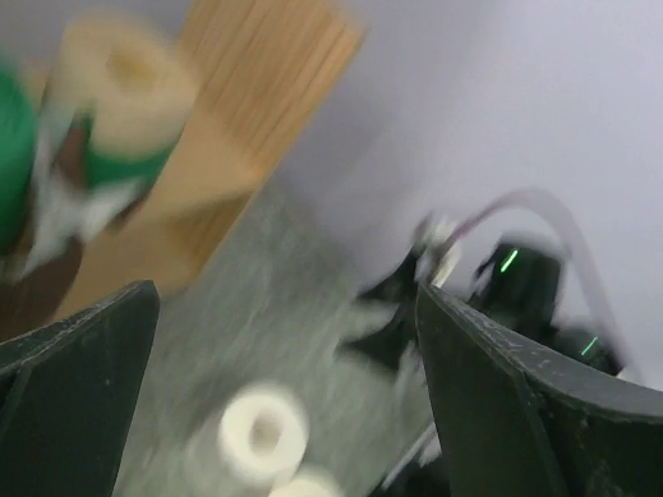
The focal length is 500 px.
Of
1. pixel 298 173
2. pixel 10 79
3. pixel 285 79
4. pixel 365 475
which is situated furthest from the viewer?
pixel 298 173

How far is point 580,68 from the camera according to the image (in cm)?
67.9

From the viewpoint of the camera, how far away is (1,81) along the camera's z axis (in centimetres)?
29.4

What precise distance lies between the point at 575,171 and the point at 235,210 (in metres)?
0.48

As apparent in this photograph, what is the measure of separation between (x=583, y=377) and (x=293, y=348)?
29.35 inches

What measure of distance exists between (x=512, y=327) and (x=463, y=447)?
0.44 meters

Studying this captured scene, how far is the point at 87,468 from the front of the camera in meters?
0.10

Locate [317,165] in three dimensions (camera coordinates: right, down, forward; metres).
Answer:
(-0.029, -0.166, 0.997)

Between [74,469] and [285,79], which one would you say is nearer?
[74,469]

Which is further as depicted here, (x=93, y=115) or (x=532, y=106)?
(x=532, y=106)

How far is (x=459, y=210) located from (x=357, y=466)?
437mm

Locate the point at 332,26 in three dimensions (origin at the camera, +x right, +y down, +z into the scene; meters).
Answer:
(0.001, -0.201, 0.444)

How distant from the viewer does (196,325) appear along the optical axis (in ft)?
2.41

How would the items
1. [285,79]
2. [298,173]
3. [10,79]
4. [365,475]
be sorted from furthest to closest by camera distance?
[298,173] > [365,475] > [285,79] > [10,79]

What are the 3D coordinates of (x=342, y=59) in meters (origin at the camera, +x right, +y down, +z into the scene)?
(0.010, -0.172, 0.449)

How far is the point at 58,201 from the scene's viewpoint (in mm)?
311

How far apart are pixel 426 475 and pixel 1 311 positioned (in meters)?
0.53

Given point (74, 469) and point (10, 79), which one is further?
point (10, 79)

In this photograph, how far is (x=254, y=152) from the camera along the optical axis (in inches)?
21.77

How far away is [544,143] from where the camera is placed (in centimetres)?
73.6

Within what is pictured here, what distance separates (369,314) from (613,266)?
1.336 ft

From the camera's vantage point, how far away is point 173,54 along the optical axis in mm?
414

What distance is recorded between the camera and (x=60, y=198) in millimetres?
313
